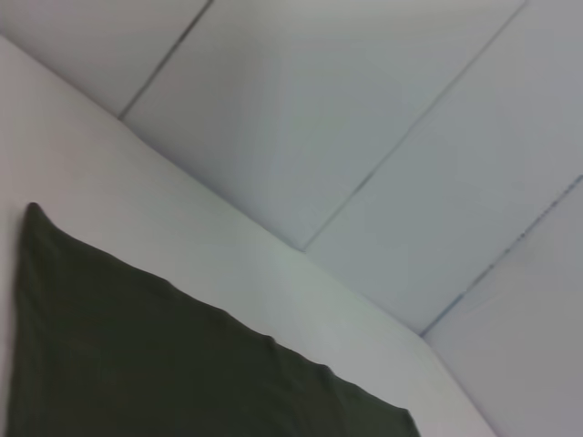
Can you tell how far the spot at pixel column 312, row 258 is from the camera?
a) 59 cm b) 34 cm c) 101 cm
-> c)
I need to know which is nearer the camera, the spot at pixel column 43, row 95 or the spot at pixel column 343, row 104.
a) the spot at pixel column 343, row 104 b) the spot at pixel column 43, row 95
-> b)
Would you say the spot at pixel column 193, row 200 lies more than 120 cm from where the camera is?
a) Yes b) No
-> b)
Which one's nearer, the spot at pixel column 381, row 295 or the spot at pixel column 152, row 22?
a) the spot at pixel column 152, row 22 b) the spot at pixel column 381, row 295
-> a)
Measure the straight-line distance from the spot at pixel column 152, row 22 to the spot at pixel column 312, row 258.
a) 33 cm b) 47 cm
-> b)
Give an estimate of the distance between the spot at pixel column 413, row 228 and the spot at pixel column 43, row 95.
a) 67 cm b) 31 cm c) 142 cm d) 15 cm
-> a)
